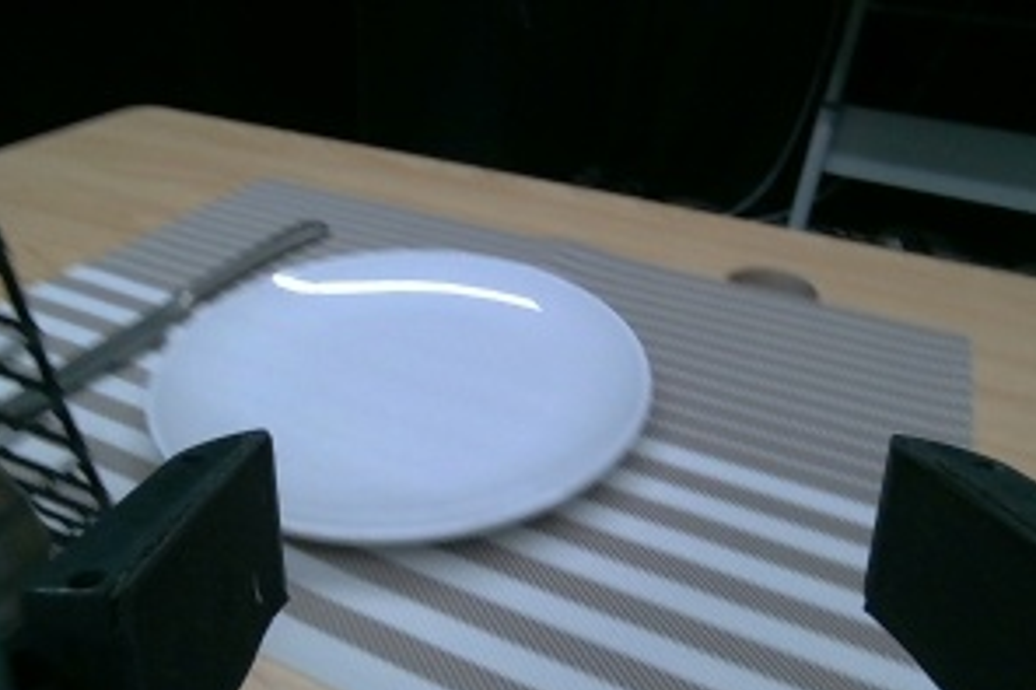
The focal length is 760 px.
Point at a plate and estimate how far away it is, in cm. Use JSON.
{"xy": [400, 383], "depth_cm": 32.7}
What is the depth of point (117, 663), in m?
0.060
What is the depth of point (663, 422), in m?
0.318
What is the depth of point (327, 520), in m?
0.249
